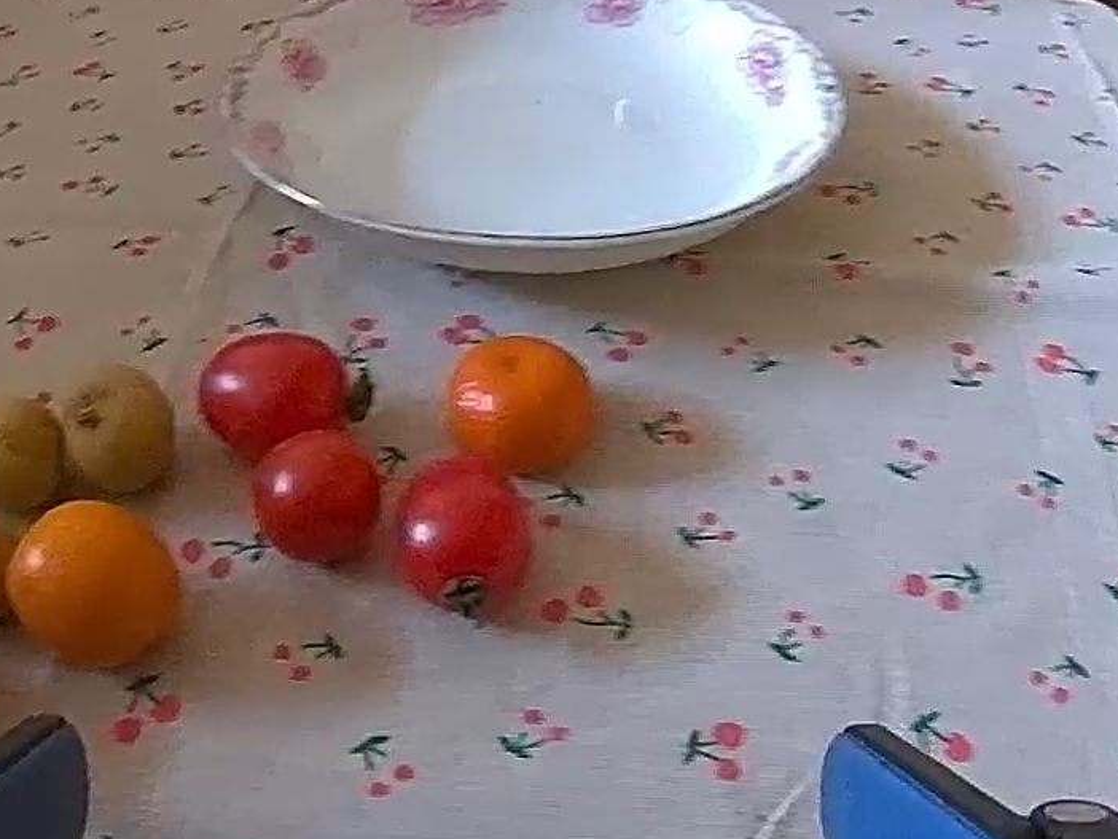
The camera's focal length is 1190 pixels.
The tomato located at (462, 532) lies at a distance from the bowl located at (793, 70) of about 20.8 centimeters.
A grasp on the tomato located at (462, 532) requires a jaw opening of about 2.8 centimeters.
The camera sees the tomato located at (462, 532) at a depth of 23.8 centimeters.
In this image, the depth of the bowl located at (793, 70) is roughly 35.2 centimeters.
